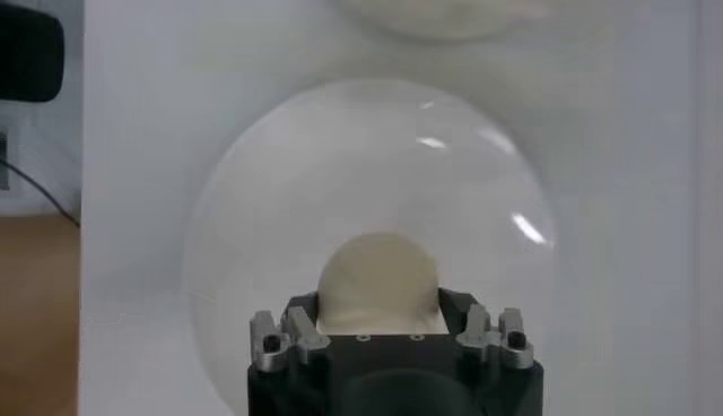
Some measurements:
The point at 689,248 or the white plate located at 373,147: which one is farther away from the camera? The point at 689,248.
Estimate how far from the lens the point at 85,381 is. Approximately 27.4 centimeters.
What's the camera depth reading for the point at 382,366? Approximately 14.2 centimeters.
